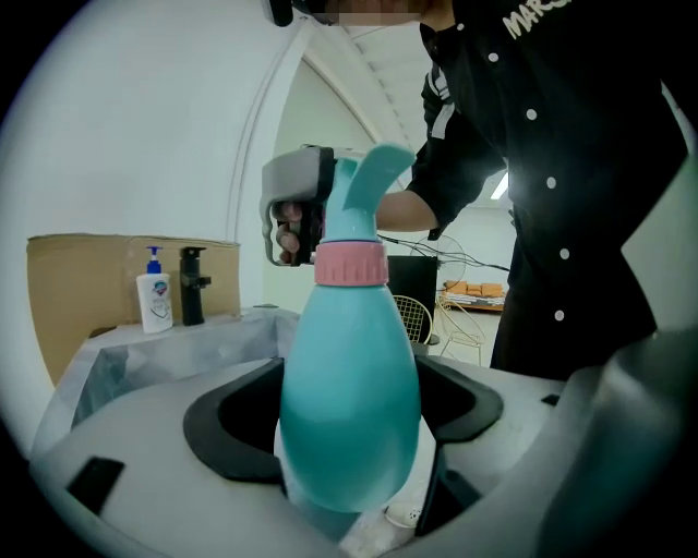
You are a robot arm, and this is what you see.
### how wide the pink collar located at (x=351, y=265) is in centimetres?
Approximately 2.2 centimetres.

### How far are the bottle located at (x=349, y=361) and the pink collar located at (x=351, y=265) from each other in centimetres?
Approximately 4.4 centimetres.

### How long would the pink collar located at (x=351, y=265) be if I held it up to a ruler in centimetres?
Approximately 3.7 centimetres.

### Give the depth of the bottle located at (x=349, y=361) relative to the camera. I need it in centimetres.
Approximately 6.9 centimetres.

